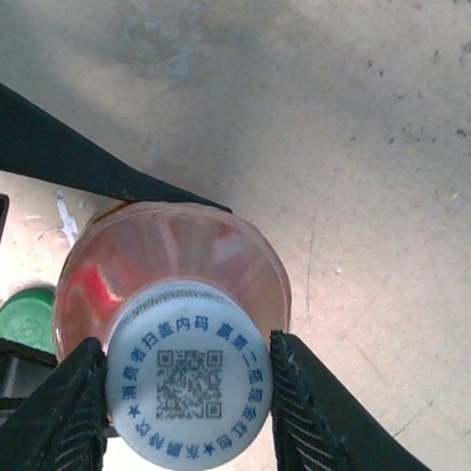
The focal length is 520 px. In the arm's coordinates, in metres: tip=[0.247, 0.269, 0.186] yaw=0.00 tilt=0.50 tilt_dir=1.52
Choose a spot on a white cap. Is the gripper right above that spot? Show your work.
White cap: at (189, 385)
Where the gripper would land: (190, 363)
Offset right in the picture ≈ 0.000 m
Offset up in the picture ≈ -0.002 m
Picture right, in the arm's axes = (cos(yaw), sin(yaw)) = (cos(0.00), sin(0.00)) = (1.000, 0.000)
Picture up, in the arm's axes = (-sin(yaw), cos(yaw)) = (0.000, 1.000)
Move = offset right × picture right + offset up × picture up = 0.000 × (1.000, 0.000) + (-0.002) × (0.000, 1.000) = (0.000, -0.002) m
Goal = tip + move = (0.247, 0.269) + (0.000, -0.002) = (0.247, 0.267) m
Length of the move = √(0.000² + (-0.002)²) = 0.002 m
Lined up (within 0.02 m)? 0.002 < 0.02, so yes
